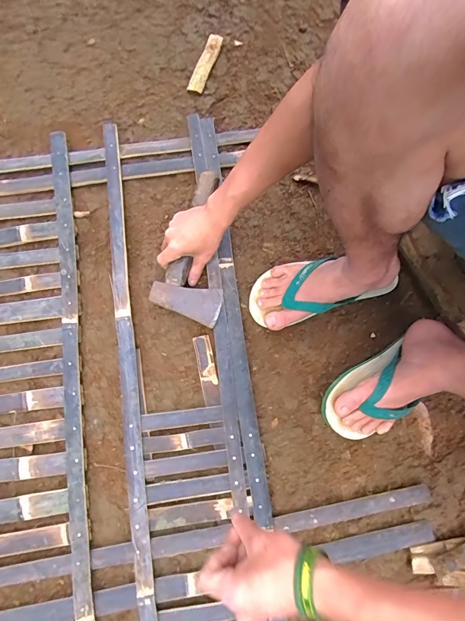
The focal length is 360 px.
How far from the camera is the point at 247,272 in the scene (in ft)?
2.184

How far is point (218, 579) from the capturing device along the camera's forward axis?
354 mm

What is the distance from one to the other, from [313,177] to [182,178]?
9.91 inches

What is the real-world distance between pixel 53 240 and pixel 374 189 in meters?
0.577

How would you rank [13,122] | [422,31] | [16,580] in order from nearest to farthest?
[422,31] → [16,580] → [13,122]

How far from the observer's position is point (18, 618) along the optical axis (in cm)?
52.3

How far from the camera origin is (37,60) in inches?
29.44

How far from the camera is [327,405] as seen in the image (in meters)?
0.575

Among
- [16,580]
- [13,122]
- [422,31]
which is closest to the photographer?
[422,31]

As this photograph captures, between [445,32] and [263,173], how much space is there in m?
0.348

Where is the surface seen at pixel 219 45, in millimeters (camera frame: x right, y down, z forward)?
(-26, -543, 754)

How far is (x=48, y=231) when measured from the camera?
0.657 metres

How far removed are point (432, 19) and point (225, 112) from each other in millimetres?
618

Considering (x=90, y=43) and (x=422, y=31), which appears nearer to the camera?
(x=422, y=31)

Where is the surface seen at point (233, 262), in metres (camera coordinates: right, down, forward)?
(0.002, -0.086, 0.657)

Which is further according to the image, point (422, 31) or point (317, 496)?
point (317, 496)

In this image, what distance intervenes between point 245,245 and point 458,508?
56.6cm

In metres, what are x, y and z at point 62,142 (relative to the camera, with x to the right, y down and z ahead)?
(-0.319, -0.313, 0.678)

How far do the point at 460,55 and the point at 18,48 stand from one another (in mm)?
897

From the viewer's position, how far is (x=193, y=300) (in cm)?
61.6

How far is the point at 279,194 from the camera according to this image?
2.307 ft

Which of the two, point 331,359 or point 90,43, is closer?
point 331,359

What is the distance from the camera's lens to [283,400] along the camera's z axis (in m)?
0.624
